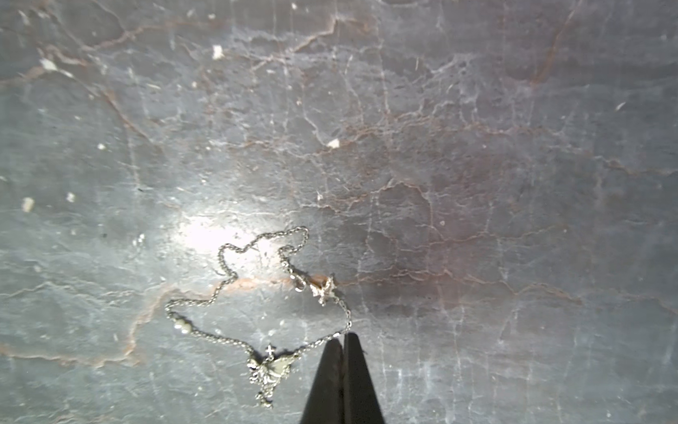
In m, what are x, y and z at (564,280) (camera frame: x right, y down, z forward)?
(0.100, 0.028, 0.119)

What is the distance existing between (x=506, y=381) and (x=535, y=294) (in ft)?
0.145

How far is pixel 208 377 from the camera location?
0.440 ft

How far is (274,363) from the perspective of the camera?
0.131 m

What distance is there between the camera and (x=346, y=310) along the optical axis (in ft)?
0.408

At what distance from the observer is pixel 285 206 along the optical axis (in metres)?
0.114

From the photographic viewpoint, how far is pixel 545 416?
13.7 centimetres

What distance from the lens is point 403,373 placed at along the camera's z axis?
0.433ft

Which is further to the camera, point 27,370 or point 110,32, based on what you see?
point 27,370

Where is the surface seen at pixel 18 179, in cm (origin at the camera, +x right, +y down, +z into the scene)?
(-13.2, -1.2, 11.3)

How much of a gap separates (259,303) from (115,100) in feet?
0.313

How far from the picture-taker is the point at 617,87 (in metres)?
0.101

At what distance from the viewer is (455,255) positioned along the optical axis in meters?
0.118

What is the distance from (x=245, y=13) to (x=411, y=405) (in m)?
0.175

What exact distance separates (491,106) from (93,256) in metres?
0.176

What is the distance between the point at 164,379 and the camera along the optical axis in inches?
5.31

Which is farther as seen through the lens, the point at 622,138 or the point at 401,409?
the point at 401,409

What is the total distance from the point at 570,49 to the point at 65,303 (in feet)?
0.761

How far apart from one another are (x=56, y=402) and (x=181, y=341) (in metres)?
0.075

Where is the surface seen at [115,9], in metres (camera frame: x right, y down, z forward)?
(-0.081, -0.068, 0.098)

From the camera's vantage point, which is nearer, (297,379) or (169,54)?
(169,54)
